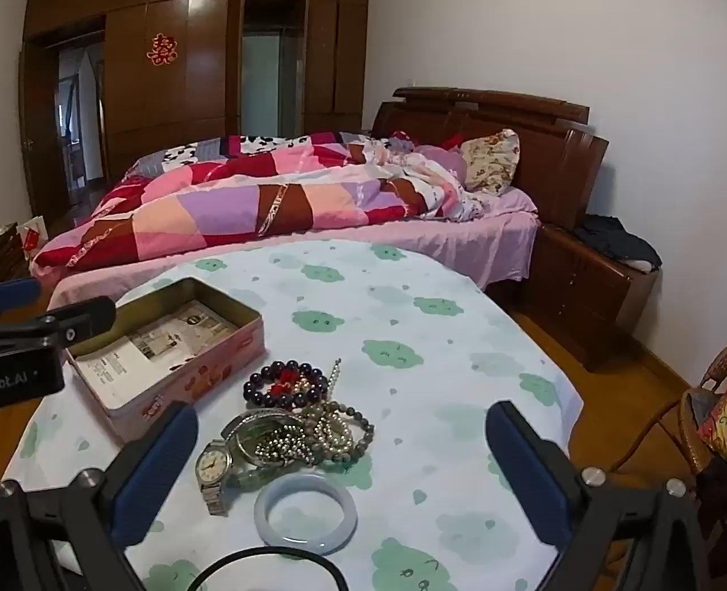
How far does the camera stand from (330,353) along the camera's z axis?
1.272 feet

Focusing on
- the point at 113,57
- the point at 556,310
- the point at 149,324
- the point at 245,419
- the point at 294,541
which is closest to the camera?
the point at 294,541

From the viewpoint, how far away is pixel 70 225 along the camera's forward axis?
2490 mm

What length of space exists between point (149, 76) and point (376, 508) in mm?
3576

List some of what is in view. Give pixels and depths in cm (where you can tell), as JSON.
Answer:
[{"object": "brown wardrobe", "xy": [208, 61], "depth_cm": 247.5}, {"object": "desk", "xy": [462, 327], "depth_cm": 43.9}, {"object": "bed", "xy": [293, 202], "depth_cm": 107.8}, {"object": "dark bead bracelet", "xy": [287, 383]}, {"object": "black cable", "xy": [292, 552]}, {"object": "wristwatch", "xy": [212, 468], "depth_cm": 22.0}]

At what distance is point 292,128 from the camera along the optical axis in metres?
3.32

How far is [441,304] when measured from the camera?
481 millimetres

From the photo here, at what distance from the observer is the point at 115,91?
215.5 centimetres

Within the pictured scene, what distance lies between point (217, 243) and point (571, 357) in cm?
149.8

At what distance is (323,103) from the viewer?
10.294 ft

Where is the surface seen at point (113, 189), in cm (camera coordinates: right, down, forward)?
(-117.2, -51.7, 127.4)

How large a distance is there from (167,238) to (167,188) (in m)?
0.31

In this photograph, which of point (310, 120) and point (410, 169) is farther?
point (310, 120)

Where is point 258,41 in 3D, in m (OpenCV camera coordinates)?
(-1.161, -2.992, 3.099)

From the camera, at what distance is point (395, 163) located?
5.238ft

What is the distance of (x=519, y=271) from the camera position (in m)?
1.49

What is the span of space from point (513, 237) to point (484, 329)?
1.12 metres

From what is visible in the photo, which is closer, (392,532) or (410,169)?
(392,532)
